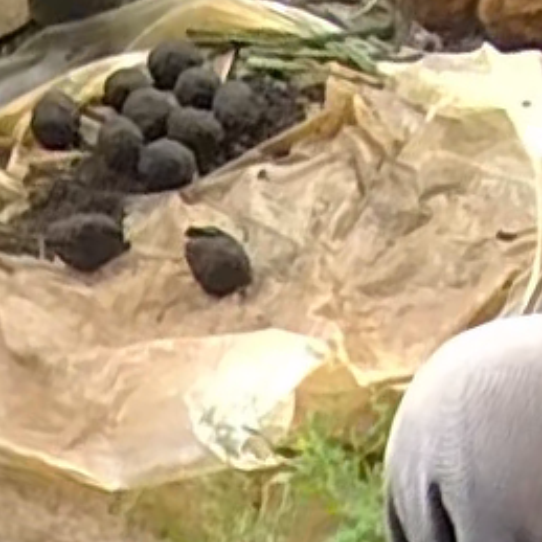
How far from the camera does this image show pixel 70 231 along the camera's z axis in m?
1.06

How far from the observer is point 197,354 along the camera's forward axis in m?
0.89

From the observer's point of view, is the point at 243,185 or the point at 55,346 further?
the point at 243,185

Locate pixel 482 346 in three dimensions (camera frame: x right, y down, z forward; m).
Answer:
(0.075, 0.027, 0.411)

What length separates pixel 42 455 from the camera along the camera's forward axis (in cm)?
89.4

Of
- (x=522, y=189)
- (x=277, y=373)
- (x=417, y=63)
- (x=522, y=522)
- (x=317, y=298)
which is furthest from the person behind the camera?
(x=417, y=63)

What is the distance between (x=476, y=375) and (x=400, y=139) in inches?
31.84

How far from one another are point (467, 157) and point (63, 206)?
399 millimetres

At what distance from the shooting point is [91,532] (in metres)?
0.88

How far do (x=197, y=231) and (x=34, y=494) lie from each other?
0.28 metres

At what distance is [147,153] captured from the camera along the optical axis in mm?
1118

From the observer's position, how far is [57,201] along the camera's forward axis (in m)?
1.15

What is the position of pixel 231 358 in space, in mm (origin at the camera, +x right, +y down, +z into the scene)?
(-29, 65, 874)

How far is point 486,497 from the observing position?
379 millimetres

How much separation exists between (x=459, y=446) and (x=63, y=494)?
560 mm

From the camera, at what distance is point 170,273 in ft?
3.47

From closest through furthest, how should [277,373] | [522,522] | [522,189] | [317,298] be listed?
[522,522], [277,373], [317,298], [522,189]

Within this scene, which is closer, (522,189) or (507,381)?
(507,381)

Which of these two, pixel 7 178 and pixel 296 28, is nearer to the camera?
pixel 7 178

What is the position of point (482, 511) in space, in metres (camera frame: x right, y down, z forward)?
(0.069, 0.079, 0.382)

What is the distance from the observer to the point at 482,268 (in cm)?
103.2

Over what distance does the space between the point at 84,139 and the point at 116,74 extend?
0.259 ft

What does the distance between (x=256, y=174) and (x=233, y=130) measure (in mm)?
62
